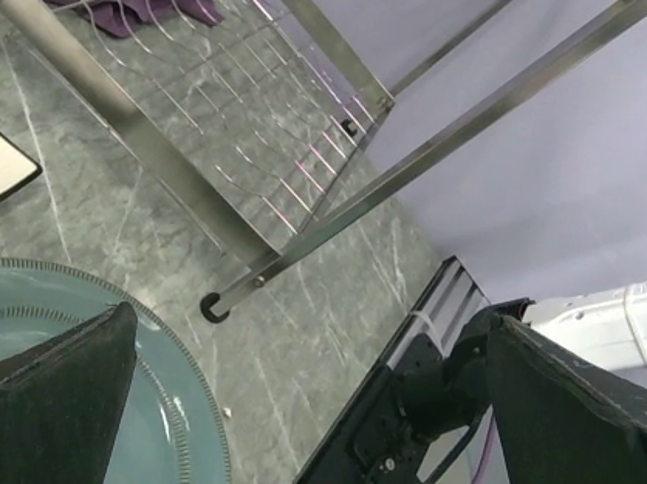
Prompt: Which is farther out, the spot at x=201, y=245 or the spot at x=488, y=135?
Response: spot at x=488, y=135

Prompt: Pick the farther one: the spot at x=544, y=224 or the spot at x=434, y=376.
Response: spot at x=544, y=224

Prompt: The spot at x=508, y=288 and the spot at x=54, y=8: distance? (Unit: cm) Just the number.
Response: 60.7

